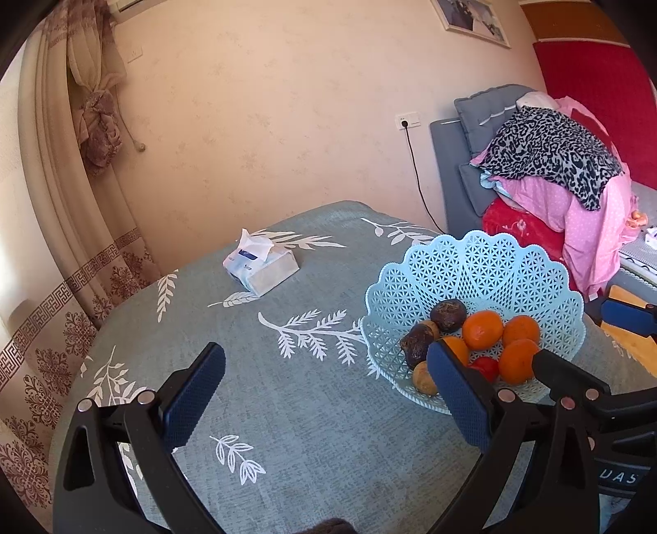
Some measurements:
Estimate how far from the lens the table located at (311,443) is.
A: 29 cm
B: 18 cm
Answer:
B
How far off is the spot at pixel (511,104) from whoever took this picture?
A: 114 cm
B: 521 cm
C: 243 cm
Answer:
A
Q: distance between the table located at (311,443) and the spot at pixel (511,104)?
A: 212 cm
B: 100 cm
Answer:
A
